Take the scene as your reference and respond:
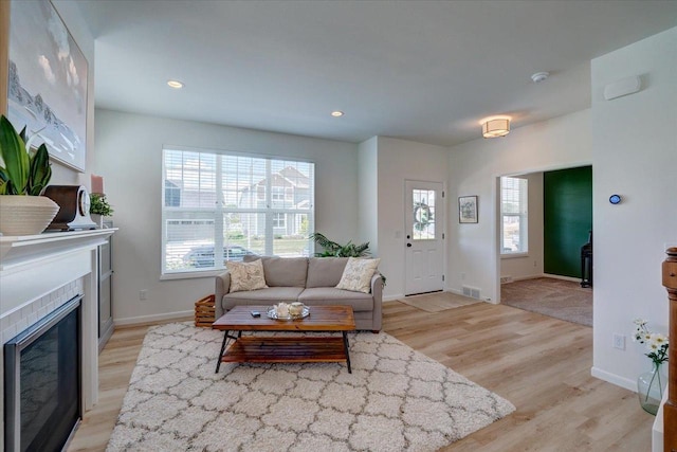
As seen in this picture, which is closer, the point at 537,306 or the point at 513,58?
the point at 513,58

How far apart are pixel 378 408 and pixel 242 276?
2.21 metres

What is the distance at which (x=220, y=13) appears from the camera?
6.43 feet

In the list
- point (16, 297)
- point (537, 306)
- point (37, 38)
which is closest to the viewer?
point (16, 297)

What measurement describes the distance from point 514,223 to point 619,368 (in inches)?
184

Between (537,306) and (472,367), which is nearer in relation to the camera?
(472,367)

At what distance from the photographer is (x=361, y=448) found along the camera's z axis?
1.64 m

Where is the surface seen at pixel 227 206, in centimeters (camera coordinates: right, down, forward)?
(-166, -29, 433)

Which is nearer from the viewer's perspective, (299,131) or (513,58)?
(513,58)

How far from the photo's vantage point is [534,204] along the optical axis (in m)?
6.72

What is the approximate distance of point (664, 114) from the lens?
6.97 ft

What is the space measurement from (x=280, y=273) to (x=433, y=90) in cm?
287

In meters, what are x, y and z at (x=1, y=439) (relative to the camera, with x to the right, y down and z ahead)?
(-1.24, 0.78, 1.06)

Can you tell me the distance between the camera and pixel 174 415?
1.93m

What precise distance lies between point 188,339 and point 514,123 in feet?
16.5

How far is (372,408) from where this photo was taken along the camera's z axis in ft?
6.59

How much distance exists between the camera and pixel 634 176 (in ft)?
7.45

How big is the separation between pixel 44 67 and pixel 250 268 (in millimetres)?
2619

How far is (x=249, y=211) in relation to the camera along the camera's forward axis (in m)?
4.46

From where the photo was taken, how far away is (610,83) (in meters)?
2.39

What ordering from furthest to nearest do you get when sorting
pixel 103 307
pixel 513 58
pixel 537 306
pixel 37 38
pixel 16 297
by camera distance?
pixel 537 306 → pixel 103 307 → pixel 513 58 → pixel 37 38 → pixel 16 297

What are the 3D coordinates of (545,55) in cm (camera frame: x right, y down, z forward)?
(174, -143, 243)

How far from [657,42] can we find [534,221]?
521 centimetres
